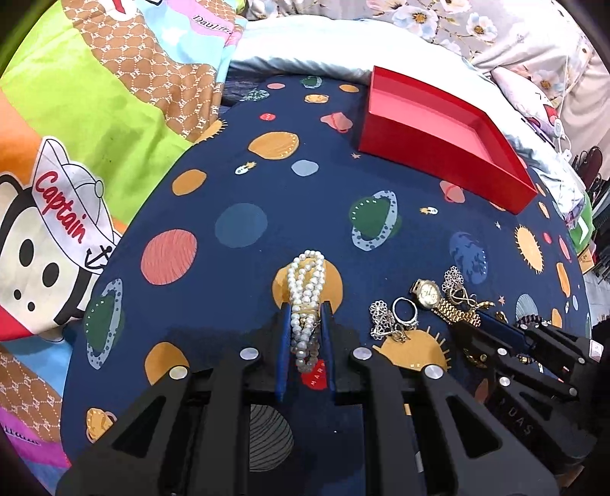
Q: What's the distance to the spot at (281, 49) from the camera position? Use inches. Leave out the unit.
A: 13.5
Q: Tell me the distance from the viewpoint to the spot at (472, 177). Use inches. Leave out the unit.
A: 8.0
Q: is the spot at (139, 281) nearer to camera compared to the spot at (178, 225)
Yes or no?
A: Yes
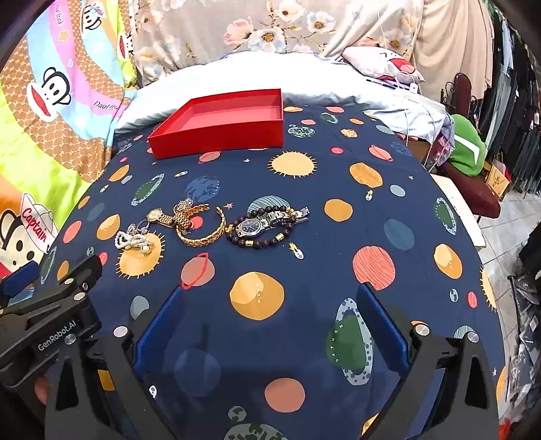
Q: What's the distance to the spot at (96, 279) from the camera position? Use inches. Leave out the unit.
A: 4.0
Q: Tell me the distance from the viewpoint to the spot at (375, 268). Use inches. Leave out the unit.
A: 7.2
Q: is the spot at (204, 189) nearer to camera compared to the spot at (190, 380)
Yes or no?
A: No
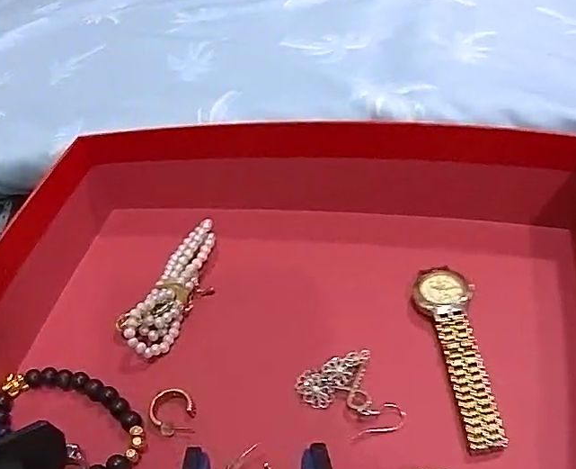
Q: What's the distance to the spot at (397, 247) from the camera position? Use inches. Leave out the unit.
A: 9.2
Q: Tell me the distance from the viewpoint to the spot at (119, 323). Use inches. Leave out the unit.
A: 8.9
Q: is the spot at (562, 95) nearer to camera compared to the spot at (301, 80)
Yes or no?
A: Yes
